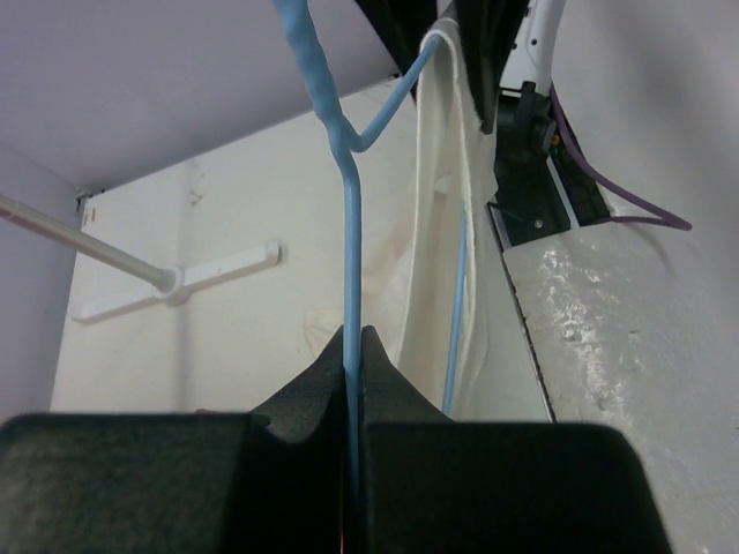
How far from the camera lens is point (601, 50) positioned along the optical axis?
0.604 metres

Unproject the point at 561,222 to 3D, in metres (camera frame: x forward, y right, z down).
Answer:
(0.527, 0.217, -0.069)

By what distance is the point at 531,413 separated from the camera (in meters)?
0.464

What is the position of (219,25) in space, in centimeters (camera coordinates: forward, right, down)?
(65.9, -23.2, -37.7)

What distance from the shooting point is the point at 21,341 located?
0.699 m

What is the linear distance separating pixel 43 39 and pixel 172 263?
1.188 ft

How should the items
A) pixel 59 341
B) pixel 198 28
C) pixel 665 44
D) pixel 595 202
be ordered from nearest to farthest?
pixel 595 202, pixel 665 44, pixel 198 28, pixel 59 341

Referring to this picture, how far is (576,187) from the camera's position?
54.1 centimetres

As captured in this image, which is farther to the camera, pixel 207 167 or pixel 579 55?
pixel 207 167

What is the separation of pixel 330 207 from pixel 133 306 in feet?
1.141

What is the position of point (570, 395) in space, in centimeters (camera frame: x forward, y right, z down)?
(45.7, 19.8, 11.7)

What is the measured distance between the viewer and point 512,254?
535 millimetres

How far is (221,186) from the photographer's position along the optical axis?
74.7cm

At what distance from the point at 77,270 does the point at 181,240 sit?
0.222 m

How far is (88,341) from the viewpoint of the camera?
71.2 cm

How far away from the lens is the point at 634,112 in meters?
0.552

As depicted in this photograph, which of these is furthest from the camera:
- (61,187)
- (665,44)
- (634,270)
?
(61,187)

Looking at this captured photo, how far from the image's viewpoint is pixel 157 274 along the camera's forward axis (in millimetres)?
641

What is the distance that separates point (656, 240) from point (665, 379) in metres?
0.151

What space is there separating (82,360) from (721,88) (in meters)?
0.954

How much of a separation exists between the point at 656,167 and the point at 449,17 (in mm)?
437

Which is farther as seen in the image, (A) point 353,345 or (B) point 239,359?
(B) point 239,359

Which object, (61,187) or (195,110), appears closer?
(195,110)
